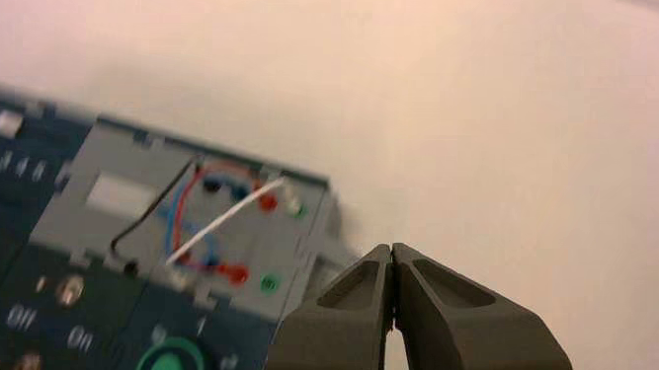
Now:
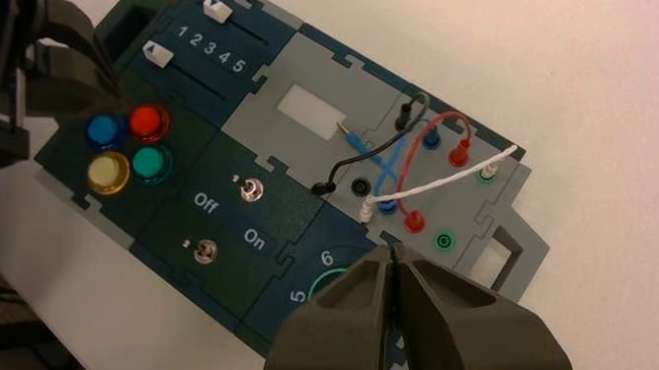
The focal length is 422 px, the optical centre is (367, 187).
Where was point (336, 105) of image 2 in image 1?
[144, 183]
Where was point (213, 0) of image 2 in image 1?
[3, 111]
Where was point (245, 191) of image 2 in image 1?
[63, 293]
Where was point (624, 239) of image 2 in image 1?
[458, 231]
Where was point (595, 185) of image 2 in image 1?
[421, 191]
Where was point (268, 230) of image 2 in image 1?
[93, 324]
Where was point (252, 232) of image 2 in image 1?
[77, 331]
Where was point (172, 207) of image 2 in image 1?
out of view
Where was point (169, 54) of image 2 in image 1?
out of view
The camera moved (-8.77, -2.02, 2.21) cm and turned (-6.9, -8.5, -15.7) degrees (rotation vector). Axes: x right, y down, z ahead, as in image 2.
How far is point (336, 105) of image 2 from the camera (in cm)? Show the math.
In image 1: (144, 183)
Lens distortion: small
Without the rotation = (144, 183) rotated by (6.9, 8.5, 15.7) degrees = (231, 85)
Parallax in x = 231 − 336 = -105 px
Pixels from centre = 231 − 367 = -136 px
Depth = (focal length × move right − pixels from centre × move ahead) / parallax = (422 × (-8.77) − (-136) × 2.21) / (-105) = (-3700.94 − (-300.56)) / (-105) = -3400.38 / (-105) = 32.4 cm
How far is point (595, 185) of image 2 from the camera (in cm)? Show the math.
In image 1: (421, 191)
Lens distortion: small
Without the rotation = (421, 191) rotated by (6.9, 8.5, 15.7) degrees = (490, 164)
Parallax in x = 490 − 595 = -105 px
Pixels from centre = 490 − 367 = 123 px
Depth = (focal length × move right − pixels from centre × move ahead) / parallax = (422 × (-8.77) − 123 × 2.21) / (-105) = (-3700.94 − 271.83) / (-105) = -3972.77 / (-105) = 37.8 cm
